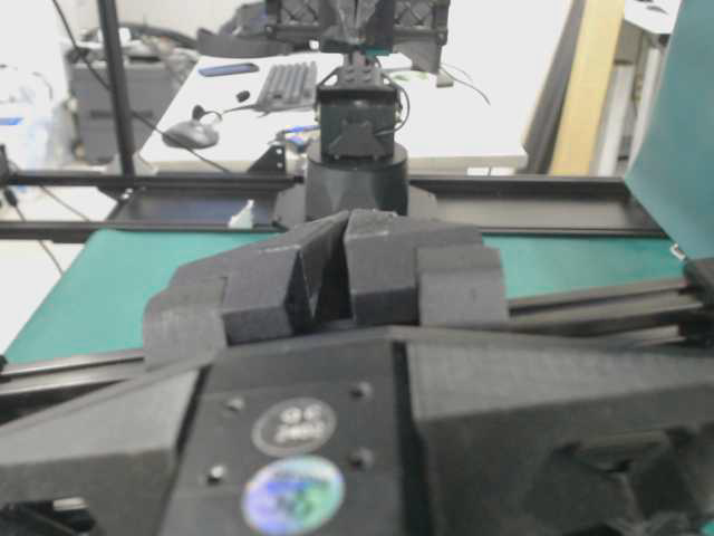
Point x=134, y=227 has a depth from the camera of 29.6 inches.
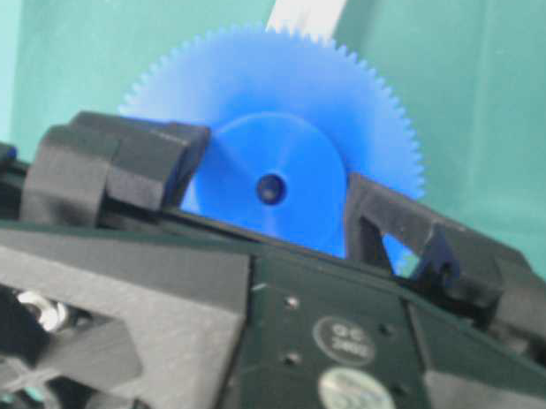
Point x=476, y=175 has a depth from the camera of 12.5 inches.
